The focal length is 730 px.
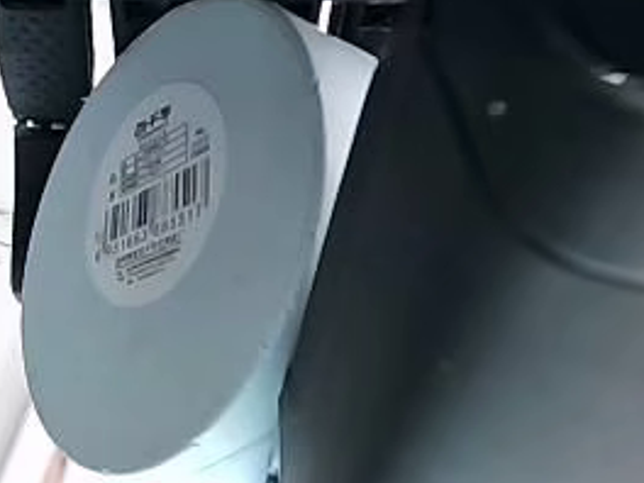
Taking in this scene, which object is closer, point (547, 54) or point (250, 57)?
point (547, 54)

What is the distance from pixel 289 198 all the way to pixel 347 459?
2.7 centimetres

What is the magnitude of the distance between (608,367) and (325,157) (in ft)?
0.111

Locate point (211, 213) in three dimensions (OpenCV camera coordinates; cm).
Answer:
(-1.3, -0.3, 8.2)

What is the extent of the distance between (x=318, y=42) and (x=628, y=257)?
0.050 meters

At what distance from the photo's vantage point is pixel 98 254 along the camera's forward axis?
96 millimetres

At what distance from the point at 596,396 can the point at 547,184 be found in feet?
0.047

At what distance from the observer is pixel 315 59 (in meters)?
0.080

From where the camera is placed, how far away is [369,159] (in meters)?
0.058

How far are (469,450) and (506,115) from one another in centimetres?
2.2

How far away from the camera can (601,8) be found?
49 millimetres

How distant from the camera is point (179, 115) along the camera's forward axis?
9.2 centimetres

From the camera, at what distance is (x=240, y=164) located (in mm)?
81

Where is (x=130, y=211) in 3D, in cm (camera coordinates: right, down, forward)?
(-2.5, -0.4, 9.3)

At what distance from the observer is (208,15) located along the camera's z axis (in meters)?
0.096

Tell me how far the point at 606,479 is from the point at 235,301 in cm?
3.7

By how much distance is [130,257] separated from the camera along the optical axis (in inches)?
3.55

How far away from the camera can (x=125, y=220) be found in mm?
93

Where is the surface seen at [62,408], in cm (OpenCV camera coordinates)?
(-3.5, 2.2, 9.3)

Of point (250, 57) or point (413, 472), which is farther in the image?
point (250, 57)
